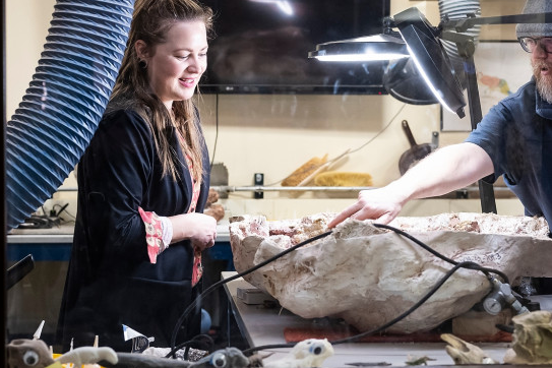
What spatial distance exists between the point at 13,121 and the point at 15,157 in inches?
2.8

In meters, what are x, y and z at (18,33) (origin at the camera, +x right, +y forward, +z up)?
(-0.50, 1.54, 0.30)

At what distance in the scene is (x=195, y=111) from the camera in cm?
168

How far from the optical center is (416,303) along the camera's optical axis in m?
1.67

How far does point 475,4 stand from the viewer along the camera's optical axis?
1710mm

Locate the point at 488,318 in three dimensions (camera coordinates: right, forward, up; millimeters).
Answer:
(471, 1666, -300)

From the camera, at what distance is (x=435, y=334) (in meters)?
1.67

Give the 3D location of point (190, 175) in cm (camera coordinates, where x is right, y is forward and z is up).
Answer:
(-18, 169, 2)

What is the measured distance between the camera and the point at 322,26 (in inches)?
65.5

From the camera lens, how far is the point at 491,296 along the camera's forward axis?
1667 mm

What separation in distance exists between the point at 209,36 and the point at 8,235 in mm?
572

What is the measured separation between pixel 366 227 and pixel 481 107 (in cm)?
39

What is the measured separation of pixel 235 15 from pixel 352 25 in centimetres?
26

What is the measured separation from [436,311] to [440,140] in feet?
1.26

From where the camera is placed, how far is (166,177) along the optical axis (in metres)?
1.69

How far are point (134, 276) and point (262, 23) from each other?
2.01 feet

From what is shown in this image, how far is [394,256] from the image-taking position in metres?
1.67

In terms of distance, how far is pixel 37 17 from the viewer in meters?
1.59
